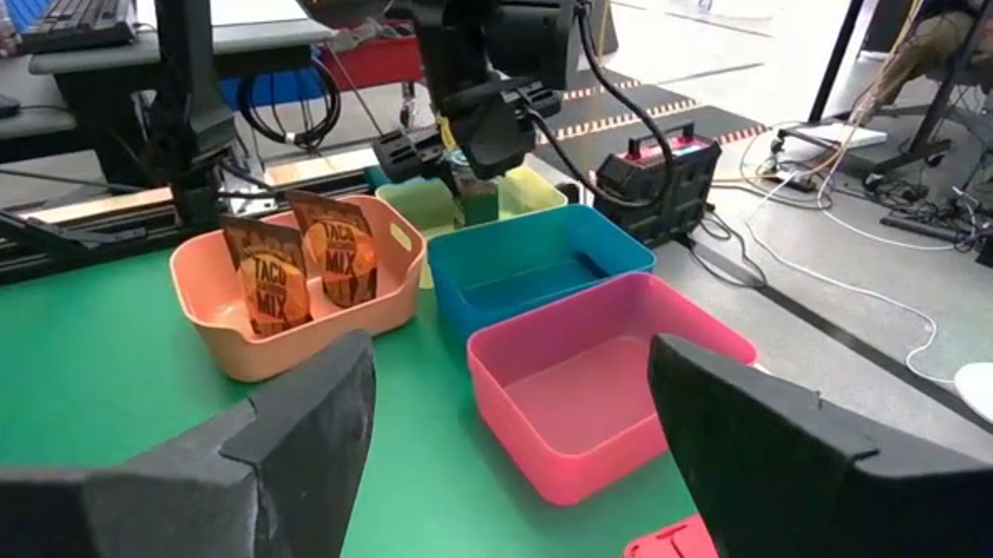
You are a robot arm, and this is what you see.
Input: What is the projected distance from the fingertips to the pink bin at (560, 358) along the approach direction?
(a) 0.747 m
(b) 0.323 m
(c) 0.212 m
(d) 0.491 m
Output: b
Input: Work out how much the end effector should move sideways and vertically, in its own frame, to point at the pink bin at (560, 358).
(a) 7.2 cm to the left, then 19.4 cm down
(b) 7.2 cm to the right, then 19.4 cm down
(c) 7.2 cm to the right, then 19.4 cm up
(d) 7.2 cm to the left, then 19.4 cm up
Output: b
